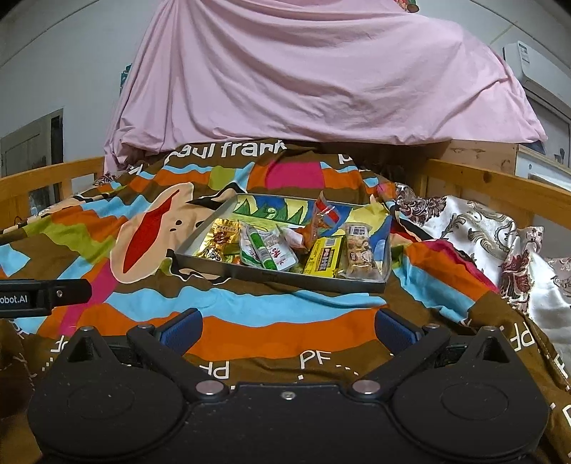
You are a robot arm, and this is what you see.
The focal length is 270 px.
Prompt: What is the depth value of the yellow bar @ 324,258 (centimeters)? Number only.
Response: 39.7

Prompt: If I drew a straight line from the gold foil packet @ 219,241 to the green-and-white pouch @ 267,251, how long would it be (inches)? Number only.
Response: 3.8

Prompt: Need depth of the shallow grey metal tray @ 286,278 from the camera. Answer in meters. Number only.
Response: 0.374

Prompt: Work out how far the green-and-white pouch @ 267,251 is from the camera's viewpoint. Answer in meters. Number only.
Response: 0.423

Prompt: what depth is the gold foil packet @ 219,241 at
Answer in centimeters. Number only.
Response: 46.0

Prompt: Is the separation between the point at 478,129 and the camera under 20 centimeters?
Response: No.

